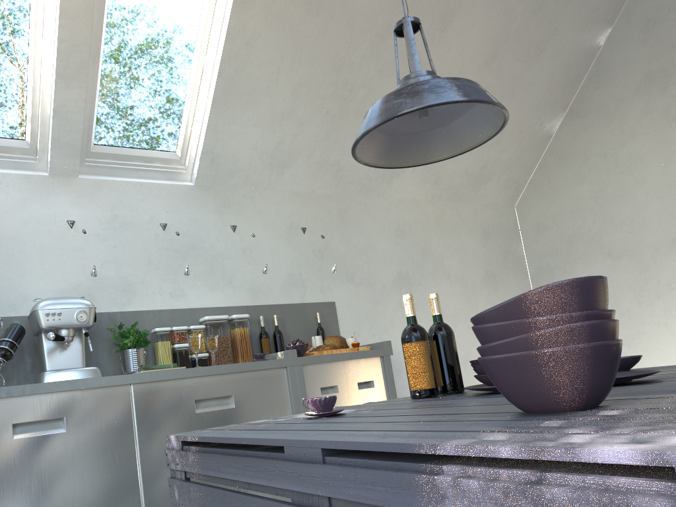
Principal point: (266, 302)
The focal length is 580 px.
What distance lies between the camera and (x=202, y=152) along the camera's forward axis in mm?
3962

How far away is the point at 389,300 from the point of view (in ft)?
15.6

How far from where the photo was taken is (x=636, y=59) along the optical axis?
4.74 meters

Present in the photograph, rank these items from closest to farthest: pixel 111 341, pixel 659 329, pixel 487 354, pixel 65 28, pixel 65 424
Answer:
1. pixel 487 354
2. pixel 65 424
3. pixel 65 28
4. pixel 111 341
5. pixel 659 329

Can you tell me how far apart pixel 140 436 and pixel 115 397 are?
0.25 m

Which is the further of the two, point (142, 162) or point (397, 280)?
point (397, 280)

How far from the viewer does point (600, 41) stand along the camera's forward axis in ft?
16.2

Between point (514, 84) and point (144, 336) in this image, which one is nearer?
point (144, 336)

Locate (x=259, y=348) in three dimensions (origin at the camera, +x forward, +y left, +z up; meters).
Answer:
(4.08, 0.05, -0.32)

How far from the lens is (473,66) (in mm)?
4512

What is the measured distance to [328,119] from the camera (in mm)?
4236

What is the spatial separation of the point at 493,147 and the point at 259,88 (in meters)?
2.45

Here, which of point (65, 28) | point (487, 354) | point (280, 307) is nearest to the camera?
point (487, 354)

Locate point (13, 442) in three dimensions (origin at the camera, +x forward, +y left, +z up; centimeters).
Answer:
(273, 121, -66)

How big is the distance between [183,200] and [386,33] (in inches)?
72.4

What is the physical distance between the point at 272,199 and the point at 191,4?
1.44 metres

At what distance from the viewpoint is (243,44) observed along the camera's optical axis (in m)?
3.63

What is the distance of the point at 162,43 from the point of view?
141 inches

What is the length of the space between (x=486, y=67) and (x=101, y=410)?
391cm

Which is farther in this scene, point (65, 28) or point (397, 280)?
point (397, 280)

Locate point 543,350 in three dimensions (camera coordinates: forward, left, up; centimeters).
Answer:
(90, -43, -7)

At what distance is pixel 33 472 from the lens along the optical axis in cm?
275

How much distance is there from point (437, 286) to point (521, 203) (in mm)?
1504
